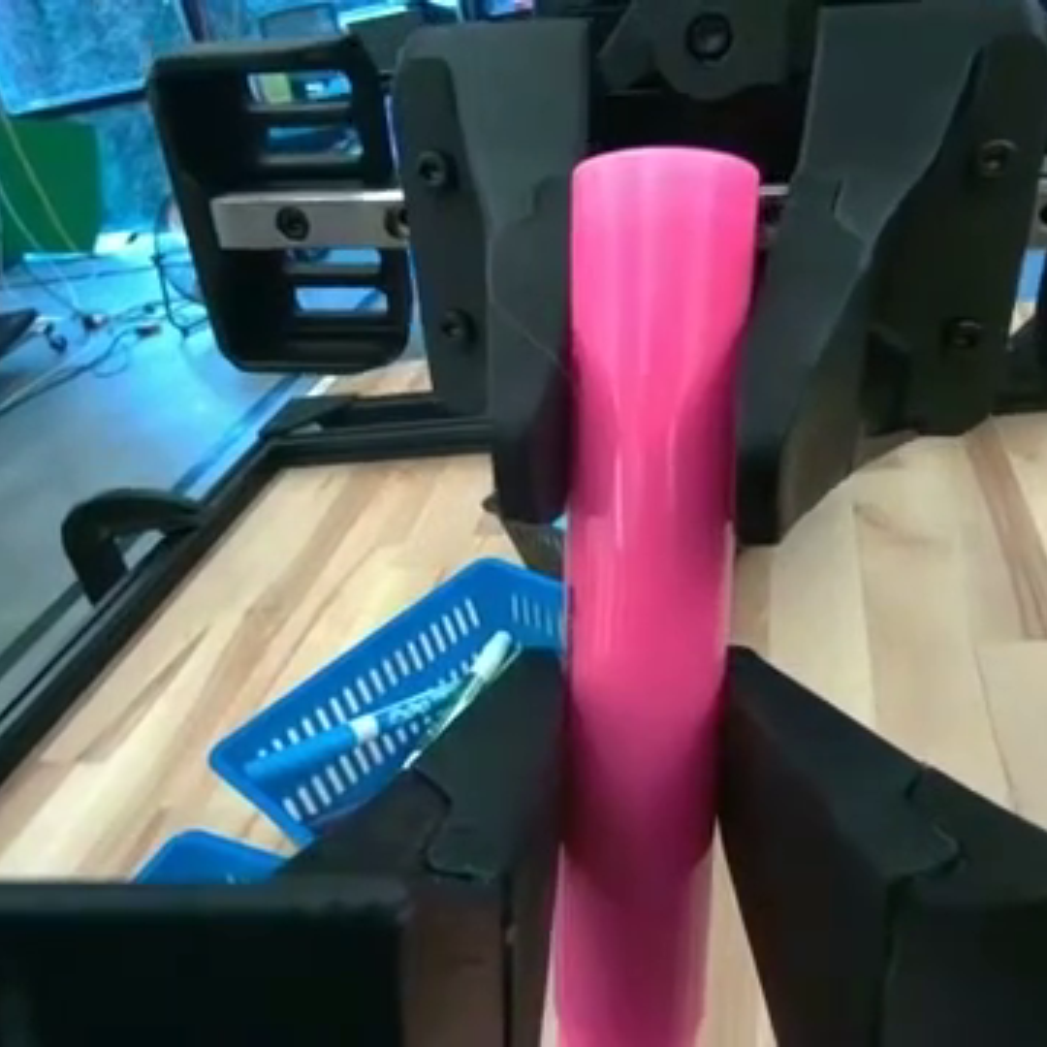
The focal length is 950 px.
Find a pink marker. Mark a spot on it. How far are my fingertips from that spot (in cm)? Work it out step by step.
Where the fingertips would meet: pixel (643, 697), depth ~ 11.0 cm
Pink marker: pixel (661, 205), depth ~ 8.4 cm
Ahead = object depth - fingertip depth = 8.4 - 11.0 = -2.6 cm
Right of the fingertips ~ -0.1 cm
Down from the fingertips ~ -4.8 cm
Distance = sqrt(ahead**2 + right**2 + down**2) = sqrt((-2.6)**2 + (-0.1)**2 + (-4.8)**2) = 5.5 cm
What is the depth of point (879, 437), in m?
0.134
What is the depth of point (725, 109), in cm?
14.3
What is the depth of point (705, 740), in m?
0.093
